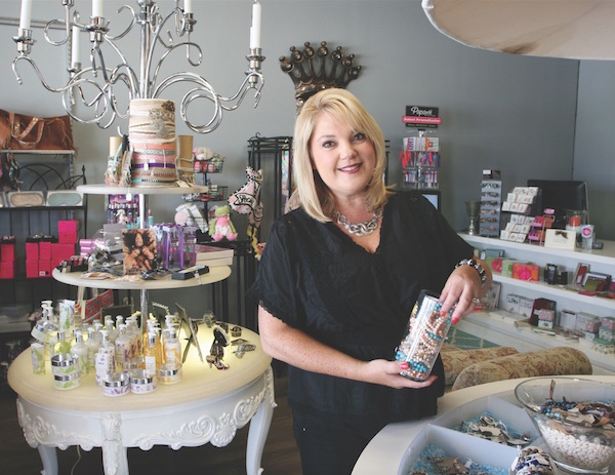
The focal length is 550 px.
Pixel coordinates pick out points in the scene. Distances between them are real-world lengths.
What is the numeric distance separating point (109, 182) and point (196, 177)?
2.41 meters

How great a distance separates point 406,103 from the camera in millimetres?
5520

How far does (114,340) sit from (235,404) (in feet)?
1.88

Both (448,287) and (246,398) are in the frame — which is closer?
(448,287)

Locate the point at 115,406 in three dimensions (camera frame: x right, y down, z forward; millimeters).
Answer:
(-689, 606, 1977)

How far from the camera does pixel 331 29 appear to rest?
16.6 ft

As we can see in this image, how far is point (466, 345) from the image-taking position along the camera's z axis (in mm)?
4711

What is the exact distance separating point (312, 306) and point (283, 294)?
78 millimetres

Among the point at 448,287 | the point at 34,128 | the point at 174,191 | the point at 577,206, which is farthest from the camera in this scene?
the point at 577,206

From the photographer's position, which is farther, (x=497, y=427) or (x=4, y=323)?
(x=4, y=323)

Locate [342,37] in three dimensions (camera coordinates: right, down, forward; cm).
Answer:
(33, -186, 514)

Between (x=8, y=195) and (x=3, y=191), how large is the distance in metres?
0.04

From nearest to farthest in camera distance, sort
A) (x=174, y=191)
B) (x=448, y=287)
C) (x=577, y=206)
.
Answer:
(x=448, y=287)
(x=174, y=191)
(x=577, y=206)

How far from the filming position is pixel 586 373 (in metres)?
2.60

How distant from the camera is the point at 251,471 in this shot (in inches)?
98.5

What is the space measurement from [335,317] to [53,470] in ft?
5.63

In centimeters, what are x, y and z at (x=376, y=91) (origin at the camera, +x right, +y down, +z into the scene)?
(67, -142, 536)

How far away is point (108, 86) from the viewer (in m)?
2.38

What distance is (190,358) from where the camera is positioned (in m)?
2.43

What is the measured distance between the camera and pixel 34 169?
410cm

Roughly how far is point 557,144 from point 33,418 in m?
6.20

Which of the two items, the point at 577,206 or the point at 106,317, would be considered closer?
the point at 106,317

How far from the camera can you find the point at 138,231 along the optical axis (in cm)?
219
